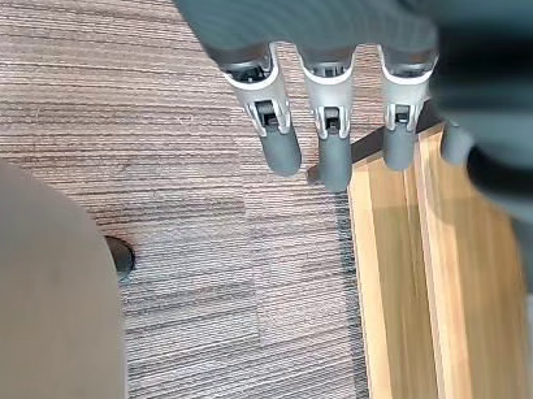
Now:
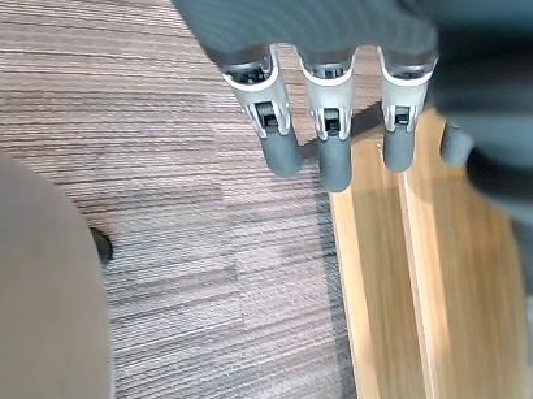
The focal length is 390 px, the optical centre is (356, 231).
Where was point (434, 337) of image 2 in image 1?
[453, 369]
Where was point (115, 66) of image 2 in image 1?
[144, 80]
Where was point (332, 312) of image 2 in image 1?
[349, 331]
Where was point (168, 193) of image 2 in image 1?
[190, 205]
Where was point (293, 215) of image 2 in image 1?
[313, 229]
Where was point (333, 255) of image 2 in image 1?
[353, 272]
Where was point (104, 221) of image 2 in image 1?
[128, 231]
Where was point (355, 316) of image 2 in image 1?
[373, 337]
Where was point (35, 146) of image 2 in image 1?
[65, 156]
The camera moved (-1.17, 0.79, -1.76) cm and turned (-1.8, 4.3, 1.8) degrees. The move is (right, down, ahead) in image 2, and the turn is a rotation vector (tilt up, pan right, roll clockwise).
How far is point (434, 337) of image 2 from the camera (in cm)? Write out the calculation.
In image 1: (453, 369)
Lens distortion: small
Without the rotation = (453, 369) rotated by (1.8, -4.3, -1.8) degrees = (426, 351)
Parallax in y = 351 − 337 = 14 px
Pixels from centre = 351 − 231 = 120 px
Depth = (focal length × move down − pixels from centre × move ahead) ÷ parallax = (390 × 0.79 − 120 × (-1.76)) ÷ 14 = (308.1 − (-211.2)) ÷ 14 = 519.3 ÷ 14 = 37.1 cm
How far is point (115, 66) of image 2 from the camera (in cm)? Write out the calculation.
In image 1: (144, 80)
Lens distortion: small
Without the rotation = (144, 80) rotated by (1.8, -4.3, -1.8) degrees = (96, 66)
Parallax in x = 96 − 115 = -19 px
Pixels from centre = 96 − 356 = -260 px
Depth = (focal length × move right − pixels from centre × move ahead) ÷ parallax = (390 × (-1.17) − (-260) × (-1.76)) ÷ (-19) = (-456.3 − 457.6) ÷ (-19) = -913.9 ÷ (-19) = 48.1 cm
